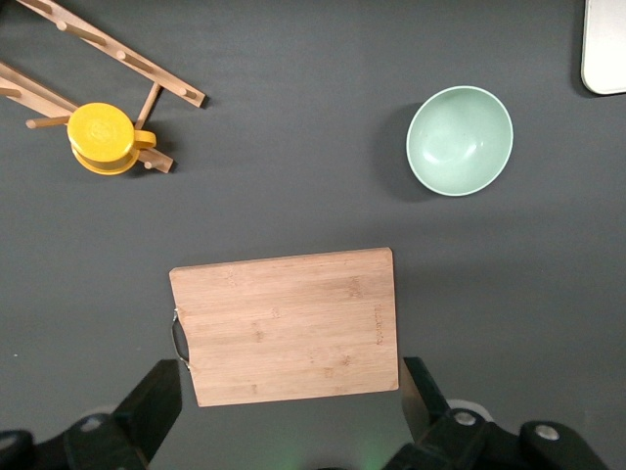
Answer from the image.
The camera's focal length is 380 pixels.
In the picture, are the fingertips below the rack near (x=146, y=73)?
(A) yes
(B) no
A
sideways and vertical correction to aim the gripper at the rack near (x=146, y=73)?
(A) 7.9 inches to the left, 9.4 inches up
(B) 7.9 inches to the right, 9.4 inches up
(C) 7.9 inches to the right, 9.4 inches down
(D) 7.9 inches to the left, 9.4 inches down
A
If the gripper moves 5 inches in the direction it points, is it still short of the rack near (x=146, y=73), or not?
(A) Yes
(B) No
A
